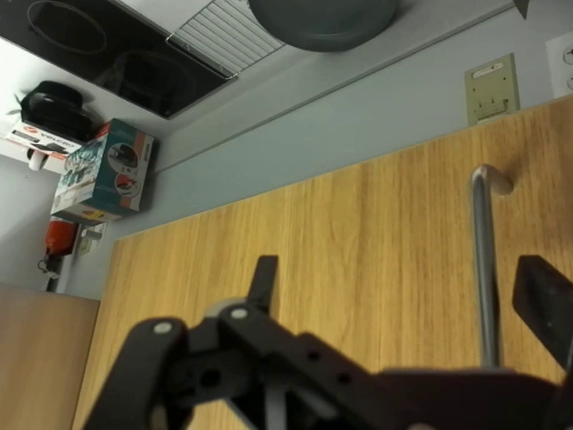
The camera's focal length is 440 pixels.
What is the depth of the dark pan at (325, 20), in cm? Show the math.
True span ≈ 22.7 cm
Edges: (262, 26), (388, 26)
Span in the image = 388 − 262 = 126 px
Depth = focal length × true span ÷ span in the image = 440 × 22.7 ÷ 126 = 79.3 cm
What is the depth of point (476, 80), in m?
0.63
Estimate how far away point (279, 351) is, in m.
0.09
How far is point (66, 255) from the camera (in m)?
1.52
